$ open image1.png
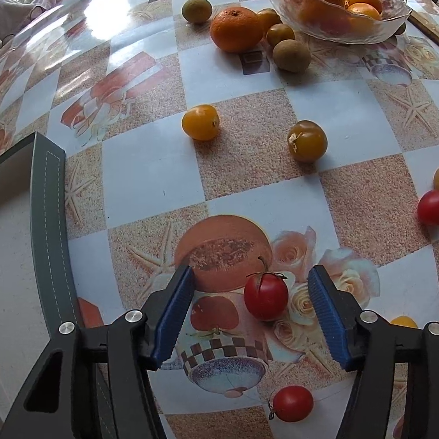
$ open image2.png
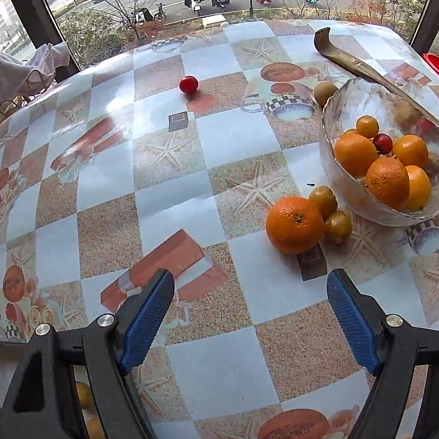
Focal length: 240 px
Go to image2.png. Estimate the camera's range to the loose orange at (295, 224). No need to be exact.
147 millimeters
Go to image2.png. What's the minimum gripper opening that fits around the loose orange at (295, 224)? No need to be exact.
37 millimeters
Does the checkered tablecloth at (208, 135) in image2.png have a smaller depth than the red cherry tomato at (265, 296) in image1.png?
no
